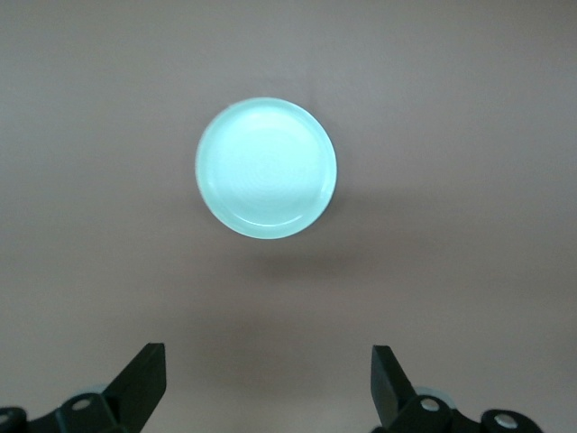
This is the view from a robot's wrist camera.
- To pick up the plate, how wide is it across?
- 0.19 metres.
